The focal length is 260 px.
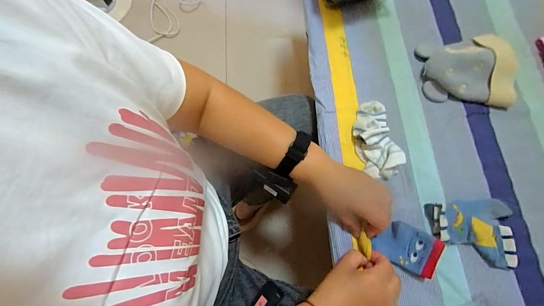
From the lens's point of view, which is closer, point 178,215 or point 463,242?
point 178,215

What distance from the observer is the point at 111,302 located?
0.18 meters

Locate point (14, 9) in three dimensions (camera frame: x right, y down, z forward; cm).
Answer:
(-15.2, -8.4, 15.1)

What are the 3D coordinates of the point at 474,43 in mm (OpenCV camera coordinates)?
(383, -208, 484)

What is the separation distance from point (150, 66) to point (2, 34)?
12.0cm

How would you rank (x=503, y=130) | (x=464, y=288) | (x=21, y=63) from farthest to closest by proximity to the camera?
1. (x=503, y=130)
2. (x=464, y=288)
3. (x=21, y=63)

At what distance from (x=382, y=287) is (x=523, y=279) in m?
0.23

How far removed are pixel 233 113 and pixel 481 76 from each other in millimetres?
425

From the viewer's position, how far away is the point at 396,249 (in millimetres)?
383

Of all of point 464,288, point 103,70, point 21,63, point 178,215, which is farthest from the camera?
point 464,288

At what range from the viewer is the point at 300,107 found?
0.51 metres

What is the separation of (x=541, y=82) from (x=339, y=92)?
1.215 feet

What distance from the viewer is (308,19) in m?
0.53

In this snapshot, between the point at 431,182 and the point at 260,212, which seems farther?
the point at 260,212

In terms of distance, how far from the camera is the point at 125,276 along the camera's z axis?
18.9cm

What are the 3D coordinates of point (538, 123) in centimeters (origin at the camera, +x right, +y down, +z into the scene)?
(46.3, -5.2, 44.5)

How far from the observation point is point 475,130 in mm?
452

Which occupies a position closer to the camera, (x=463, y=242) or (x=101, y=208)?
(x=101, y=208)

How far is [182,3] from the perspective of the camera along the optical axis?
3.679ft

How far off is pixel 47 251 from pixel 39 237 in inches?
0.41

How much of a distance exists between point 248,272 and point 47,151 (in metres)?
0.40

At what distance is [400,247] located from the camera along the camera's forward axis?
381mm

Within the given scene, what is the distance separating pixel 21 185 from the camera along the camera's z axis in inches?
5.82
